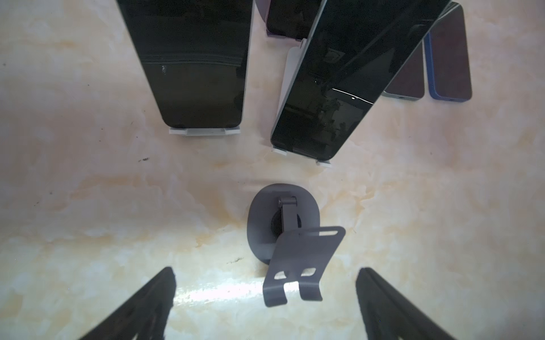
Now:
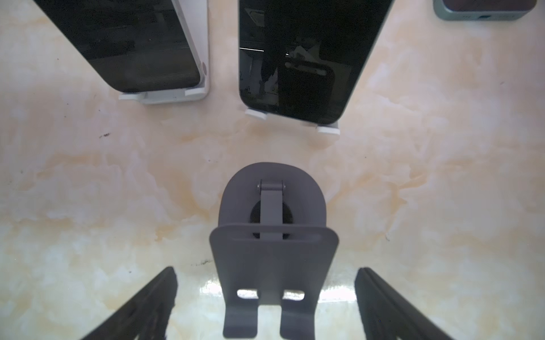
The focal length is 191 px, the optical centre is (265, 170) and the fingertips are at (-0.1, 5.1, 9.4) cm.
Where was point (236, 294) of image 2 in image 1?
[274, 276]
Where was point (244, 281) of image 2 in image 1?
[285, 265]
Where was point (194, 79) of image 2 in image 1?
[235, 123]
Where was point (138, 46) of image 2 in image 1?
[199, 93]
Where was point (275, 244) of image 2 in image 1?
[311, 238]
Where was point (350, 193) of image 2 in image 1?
[333, 203]
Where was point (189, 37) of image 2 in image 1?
[245, 91]
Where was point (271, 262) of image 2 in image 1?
[305, 250]
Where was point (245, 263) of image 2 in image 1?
[289, 253]
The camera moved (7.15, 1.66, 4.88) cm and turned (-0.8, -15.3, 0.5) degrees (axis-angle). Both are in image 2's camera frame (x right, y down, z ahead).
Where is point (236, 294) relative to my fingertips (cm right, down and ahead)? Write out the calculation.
In image 1: (274, 276)
Lens distortion: small
With the camera's turn undone = (274, 276) rotated by (0.8, 15.3, -0.5) degrees = (328, 277)
Shift in x = 328 - 236 = 92 px
Pixels from centre = 328 - 265 = 63 px
Depth = (focal length × move right - pixels from centre × move ahead) / shift = (191 × 7.15 - 63 × 4.88) / 92 = (1365.65 - 307.44) / 92 = 1058.21 / 92 = 11.5 cm
Right of the camera ≈ -1.7 cm
Down from the camera ≈ 7.0 cm
Offset = (right, down, depth) - fingertips = (-1.7, 7.0, 11.5) - (-0.1, 5.1, 9.4) = (-1.6, 1.9, 2.1) cm
Between the fingers? no
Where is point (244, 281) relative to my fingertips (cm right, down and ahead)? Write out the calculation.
In image 1: (285, 265)
Lens distortion: small
With the camera's turn undone = (285, 265) rotated by (0.8, 15.3, -0.5) degrees = (340, 268)
Shift in x = 340 - 244 = 96 px
Pixels from centre = 340 - 265 = 75 px
Depth = (focal length × move right - pixels from centre × move ahead) / shift = (191 × 7.15 - 75 × 4.88) / 96 = (1365.65 - 366) / 96 = 999.65 / 96 = 10.4 cm
Right of the camera ≈ -1.1 cm
Down from the camera ≈ 5.7 cm
Offset = (right, down, depth) - fingertips = (-1.1, 5.7, 10.4) - (-0.1, 5.1, 9.4) = (-1.0, 0.6, 1.0) cm
Between the fingers? maybe
